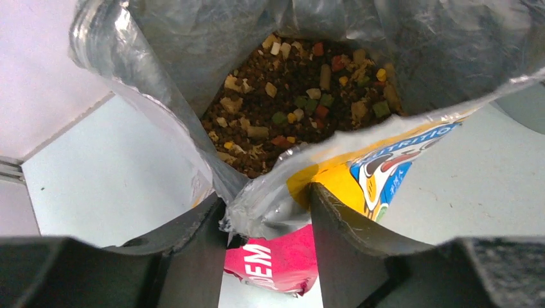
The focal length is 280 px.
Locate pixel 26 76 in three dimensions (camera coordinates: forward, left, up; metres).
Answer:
(0.426, 0.385, 0.122)

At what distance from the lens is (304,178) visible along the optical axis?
5.07 inches

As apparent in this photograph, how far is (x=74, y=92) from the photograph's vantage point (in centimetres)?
49.3

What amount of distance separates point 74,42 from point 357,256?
0.144 metres

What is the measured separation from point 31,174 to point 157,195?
27.3 centimetres

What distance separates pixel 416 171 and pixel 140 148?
0.425 metres

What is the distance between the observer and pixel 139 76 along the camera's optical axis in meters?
0.128

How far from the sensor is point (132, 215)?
1.403 feet

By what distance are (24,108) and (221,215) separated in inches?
21.29

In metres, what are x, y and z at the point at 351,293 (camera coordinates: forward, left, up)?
(0.071, -0.020, -0.036)

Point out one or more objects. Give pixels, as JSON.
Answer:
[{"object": "pet food", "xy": [296, 95]}]

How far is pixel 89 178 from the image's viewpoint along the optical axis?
1.536ft

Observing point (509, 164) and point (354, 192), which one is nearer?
point (354, 192)

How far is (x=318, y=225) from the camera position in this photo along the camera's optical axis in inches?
4.72

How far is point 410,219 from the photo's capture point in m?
0.341

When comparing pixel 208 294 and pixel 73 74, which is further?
pixel 73 74

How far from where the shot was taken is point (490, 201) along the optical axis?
12.91 inches
